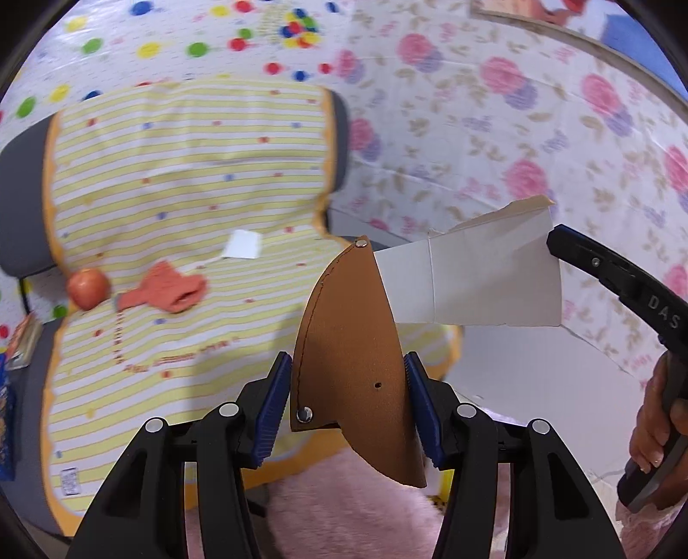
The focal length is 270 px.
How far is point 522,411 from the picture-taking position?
0.65 metres

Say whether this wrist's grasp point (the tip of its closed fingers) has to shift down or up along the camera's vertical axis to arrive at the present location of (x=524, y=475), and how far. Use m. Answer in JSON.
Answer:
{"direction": "down", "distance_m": 0.018}

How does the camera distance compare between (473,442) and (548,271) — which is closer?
(473,442)

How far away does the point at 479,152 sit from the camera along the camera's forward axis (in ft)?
1.69

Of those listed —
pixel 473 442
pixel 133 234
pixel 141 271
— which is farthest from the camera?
pixel 141 271

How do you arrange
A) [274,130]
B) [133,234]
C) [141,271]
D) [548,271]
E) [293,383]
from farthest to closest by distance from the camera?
1. [274,130]
2. [141,271]
3. [133,234]
4. [548,271]
5. [293,383]

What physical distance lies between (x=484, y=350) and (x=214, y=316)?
705 mm

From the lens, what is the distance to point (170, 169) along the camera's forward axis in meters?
0.33

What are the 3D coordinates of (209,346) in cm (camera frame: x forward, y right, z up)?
(26.1, -15.1, -5.9)

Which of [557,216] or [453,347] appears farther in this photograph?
[557,216]

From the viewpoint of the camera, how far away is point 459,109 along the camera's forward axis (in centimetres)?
49.6

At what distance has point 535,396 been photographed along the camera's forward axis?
607 millimetres

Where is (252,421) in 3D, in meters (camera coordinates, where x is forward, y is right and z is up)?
(0.073, -0.030, -0.041)

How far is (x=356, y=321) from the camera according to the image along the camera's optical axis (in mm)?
124

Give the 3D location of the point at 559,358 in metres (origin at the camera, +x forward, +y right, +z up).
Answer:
(0.529, 0.576, -0.177)

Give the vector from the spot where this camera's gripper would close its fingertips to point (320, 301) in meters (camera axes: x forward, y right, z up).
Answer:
(0.007, -0.013, 0.030)

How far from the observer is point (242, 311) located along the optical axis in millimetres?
324

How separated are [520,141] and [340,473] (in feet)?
2.27

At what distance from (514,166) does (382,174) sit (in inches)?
14.96

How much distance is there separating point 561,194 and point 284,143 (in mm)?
604

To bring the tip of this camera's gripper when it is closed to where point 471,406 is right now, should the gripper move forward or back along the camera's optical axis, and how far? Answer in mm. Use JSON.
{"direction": "back", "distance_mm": 56}

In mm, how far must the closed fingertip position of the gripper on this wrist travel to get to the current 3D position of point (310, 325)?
26

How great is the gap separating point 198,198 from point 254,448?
1.461 feet

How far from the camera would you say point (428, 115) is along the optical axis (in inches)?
21.80

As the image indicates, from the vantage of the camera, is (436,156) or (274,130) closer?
(274,130)

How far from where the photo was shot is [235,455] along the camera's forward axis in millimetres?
61

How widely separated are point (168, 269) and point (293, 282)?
0.684 feet
